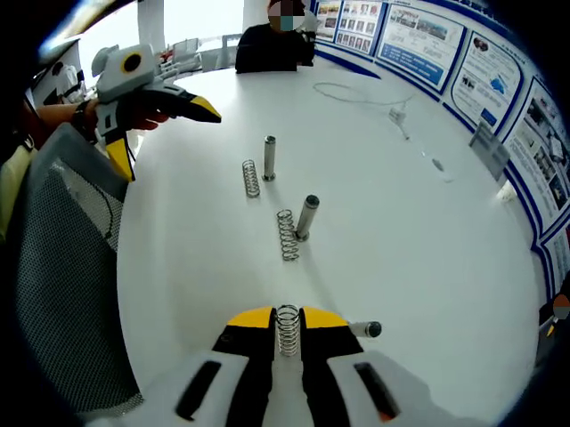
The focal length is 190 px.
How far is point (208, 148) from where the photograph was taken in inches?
9.96

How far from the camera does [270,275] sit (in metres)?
0.167

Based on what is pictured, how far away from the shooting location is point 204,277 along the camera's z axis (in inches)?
6.19

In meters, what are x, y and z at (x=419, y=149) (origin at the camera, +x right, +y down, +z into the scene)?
(0.306, -0.165, 0.339)

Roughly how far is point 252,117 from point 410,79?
243.8 cm

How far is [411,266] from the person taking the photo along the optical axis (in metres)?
0.184

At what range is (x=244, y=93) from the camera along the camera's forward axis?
0.377 metres

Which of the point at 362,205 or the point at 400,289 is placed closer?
the point at 400,289

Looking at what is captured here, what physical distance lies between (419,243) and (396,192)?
0.084 meters

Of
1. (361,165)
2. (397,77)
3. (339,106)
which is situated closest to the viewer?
(361,165)

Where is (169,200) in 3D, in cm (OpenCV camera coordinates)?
(-14.6, -2.3, 19.8)

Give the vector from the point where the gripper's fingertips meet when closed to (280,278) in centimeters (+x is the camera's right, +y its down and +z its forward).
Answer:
(-1.2, -0.7, 4.1)

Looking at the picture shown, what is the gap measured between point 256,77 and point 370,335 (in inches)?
25.84

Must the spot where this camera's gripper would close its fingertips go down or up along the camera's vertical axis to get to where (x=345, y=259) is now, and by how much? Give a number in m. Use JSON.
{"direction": "up", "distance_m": 0.021}

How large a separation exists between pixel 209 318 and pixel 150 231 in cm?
11.9

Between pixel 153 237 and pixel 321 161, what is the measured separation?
0.240 meters

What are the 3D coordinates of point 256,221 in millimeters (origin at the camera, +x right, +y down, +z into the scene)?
(-34, 3, 195)

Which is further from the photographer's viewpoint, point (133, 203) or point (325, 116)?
point (325, 116)

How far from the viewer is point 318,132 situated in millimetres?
299

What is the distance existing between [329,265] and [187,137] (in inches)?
11.69

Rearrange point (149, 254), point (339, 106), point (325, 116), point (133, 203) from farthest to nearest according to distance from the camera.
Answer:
point (339, 106), point (325, 116), point (133, 203), point (149, 254)

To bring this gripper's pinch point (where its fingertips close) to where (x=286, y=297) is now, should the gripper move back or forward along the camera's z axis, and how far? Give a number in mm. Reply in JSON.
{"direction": "forward", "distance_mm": 32}

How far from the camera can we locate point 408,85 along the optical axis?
1508mm

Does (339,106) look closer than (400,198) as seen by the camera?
No

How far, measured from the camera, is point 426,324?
14.6 cm

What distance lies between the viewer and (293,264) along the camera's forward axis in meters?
0.175

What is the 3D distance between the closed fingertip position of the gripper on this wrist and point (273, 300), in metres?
0.035
